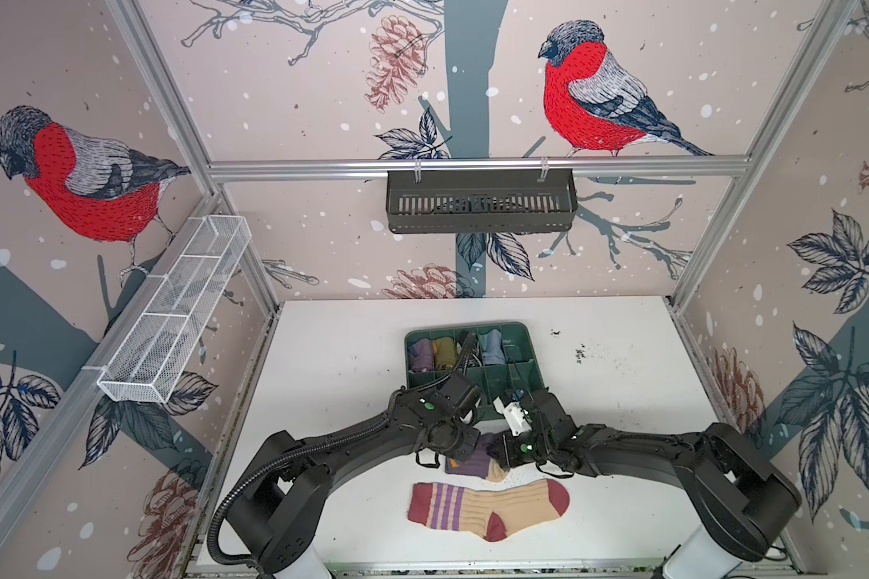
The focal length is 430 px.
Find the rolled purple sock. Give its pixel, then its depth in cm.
(424, 353), 102.3 cm
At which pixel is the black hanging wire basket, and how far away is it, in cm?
(466, 205), 107.4 cm
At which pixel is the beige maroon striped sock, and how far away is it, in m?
(493, 514), 0.841 m
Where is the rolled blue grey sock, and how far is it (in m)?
(493, 354), 1.021 m
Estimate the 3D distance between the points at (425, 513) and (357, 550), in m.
0.14
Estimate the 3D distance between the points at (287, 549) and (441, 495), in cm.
45.6
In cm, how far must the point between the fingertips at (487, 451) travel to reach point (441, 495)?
13.0
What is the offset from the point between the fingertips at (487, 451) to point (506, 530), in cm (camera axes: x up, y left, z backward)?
-13.3, -3.1, 7.8
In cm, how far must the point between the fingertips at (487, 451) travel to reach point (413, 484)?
16.8
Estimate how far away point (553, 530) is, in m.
0.84
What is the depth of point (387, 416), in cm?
59.7
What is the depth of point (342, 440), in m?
0.51
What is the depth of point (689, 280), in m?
1.19
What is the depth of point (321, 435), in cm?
50.8
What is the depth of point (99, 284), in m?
0.69
